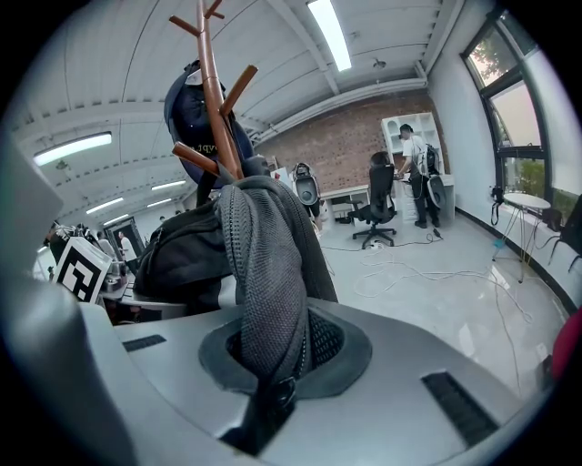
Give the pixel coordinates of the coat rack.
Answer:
(214,92)

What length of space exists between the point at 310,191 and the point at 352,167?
1340 mm

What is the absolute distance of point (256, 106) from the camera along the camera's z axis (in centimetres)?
216.2

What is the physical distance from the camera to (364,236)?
2.096 meters

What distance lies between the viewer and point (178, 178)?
398.9 cm

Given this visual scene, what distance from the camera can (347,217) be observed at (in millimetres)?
2875

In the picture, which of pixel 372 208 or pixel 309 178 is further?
pixel 309 178

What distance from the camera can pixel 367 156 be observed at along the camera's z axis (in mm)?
2344

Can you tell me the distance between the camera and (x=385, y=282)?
1.097 m

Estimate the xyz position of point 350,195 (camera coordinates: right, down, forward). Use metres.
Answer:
(1.127, -0.667, 2.396)

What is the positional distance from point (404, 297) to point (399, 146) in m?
2.590

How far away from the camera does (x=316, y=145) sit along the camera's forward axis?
274.0 centimetres

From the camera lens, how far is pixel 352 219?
270.1 centimetres

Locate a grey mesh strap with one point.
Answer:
(268, 274)

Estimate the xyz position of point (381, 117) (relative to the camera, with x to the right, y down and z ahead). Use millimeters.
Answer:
(1796, -2224, 1939)

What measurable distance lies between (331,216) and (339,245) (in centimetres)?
95.6

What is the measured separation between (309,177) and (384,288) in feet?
5.696

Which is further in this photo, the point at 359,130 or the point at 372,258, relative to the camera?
the point at 359,130

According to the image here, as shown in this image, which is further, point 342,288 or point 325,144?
point 325,144
